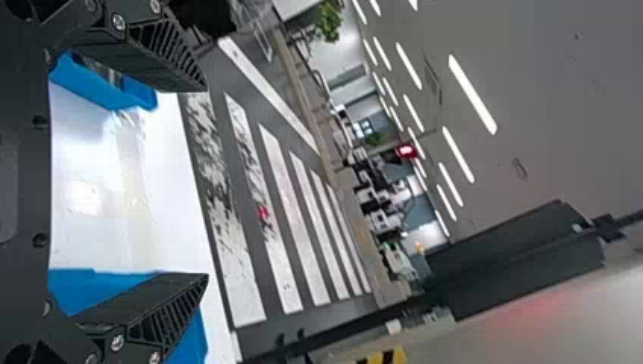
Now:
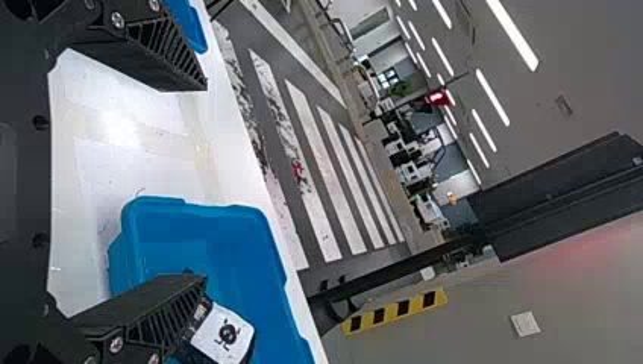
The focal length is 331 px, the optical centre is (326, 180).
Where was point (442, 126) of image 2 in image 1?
[412, 177]
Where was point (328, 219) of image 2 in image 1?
[291, 267]
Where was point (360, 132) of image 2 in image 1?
[332, 180]
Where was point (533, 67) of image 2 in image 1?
[492, 130]
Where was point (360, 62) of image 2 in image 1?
[336, 112]
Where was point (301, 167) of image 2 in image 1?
[267, 212]
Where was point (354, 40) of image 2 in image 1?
[331, 91]
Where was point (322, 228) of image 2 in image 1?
[284, 276]
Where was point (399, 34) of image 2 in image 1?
[374, 88]
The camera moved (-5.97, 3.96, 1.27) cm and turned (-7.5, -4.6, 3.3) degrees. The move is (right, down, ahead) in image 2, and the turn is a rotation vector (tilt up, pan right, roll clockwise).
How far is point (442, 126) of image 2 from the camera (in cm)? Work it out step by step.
In image 1: (412, 177)
Lens distortion: small
Corrected for the turn = (412, 177) rotated by (7.5, 4.6, -3.3) degrees = (441, 127)
Parallax in x = 441 − 442 = -1 px, too small to triangulate
Estimated depth ≈ 860.7 cm
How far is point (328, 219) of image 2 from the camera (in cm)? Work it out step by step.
In image 1: (291, 267)
Lens distortion: small
Corrected for the turn = (291, 267) rotated by (7.5, 4.6, -3.3) degrees = (322, 223)
Parallax in x = 322 − 328 = -6 px, too small to triangulate
Estimated depth ≈ 322.1 cm
